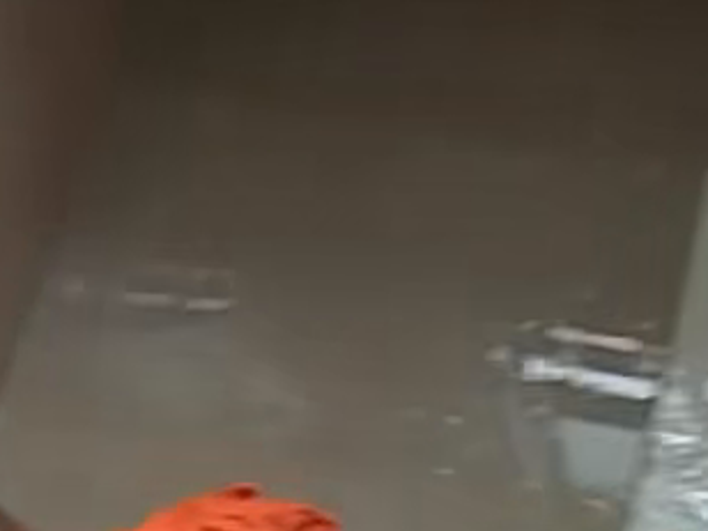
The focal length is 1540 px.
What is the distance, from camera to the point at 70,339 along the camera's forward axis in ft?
6.48

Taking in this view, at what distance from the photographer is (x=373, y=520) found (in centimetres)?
162.5

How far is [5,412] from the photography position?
6.436 ft

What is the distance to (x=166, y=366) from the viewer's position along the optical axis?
1.95 meters

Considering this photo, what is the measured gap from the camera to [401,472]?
1.65 m

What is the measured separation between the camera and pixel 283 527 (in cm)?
156.2

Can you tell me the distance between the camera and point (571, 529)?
5.084 ft

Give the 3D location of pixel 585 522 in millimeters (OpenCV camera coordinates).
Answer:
(234, 263, 1550)

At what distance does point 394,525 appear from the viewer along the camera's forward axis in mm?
1615

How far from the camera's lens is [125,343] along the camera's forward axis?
1.96 metres

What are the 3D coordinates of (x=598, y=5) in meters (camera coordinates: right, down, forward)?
(0.290, -0.309, 1.827)
